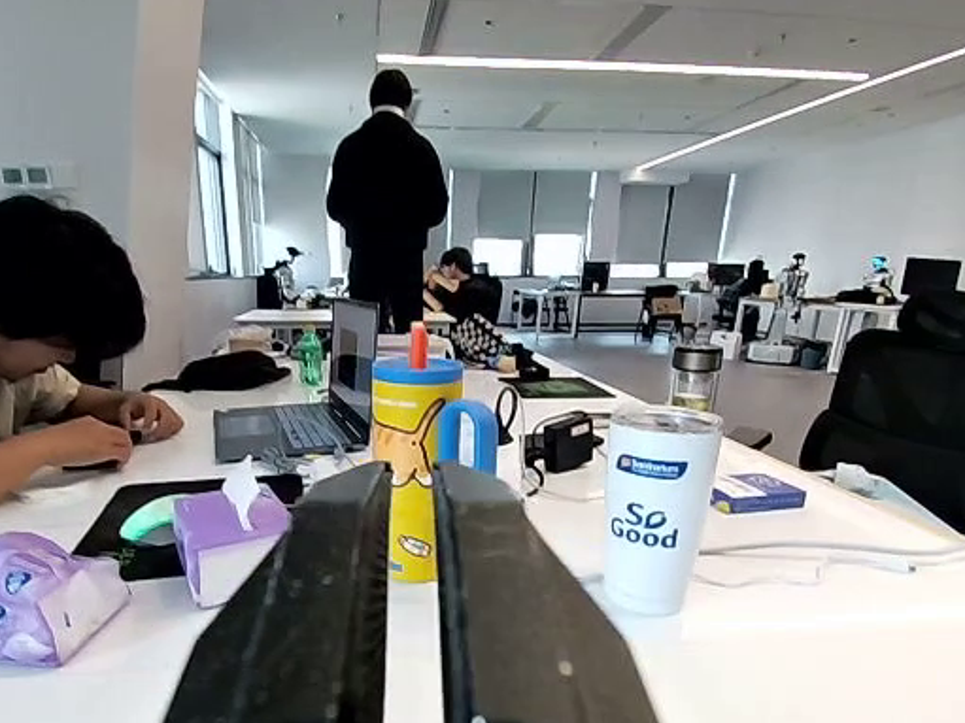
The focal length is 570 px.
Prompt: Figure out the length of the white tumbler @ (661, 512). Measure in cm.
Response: My estimate is 18.1 cm.

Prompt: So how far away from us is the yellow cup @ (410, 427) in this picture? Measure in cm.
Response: Around 50.2 cm.

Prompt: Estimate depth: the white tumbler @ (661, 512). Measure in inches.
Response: Depth: 18.3 in.

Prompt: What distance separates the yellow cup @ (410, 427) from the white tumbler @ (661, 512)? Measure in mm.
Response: About 218 mm, straight-line.

